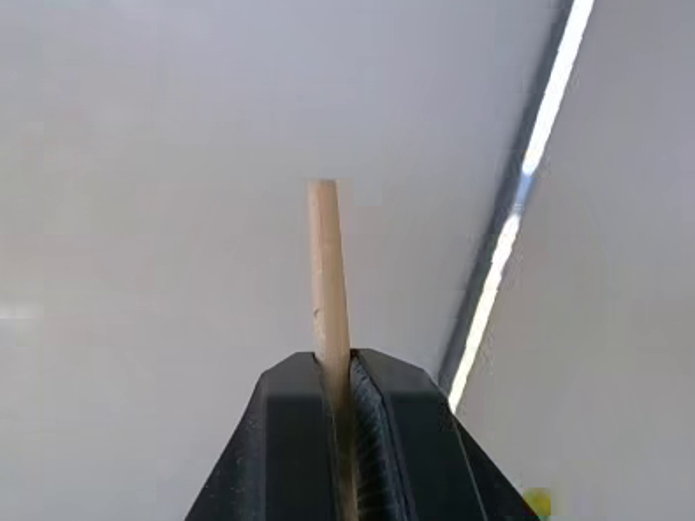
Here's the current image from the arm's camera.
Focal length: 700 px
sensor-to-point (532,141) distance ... 921 mm
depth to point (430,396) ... 79 mm
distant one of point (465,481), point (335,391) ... point (335,391)
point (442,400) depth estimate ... 79 mm
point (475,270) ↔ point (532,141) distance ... 175 mm
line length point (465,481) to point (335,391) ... 29 mm
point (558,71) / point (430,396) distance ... 903 mm
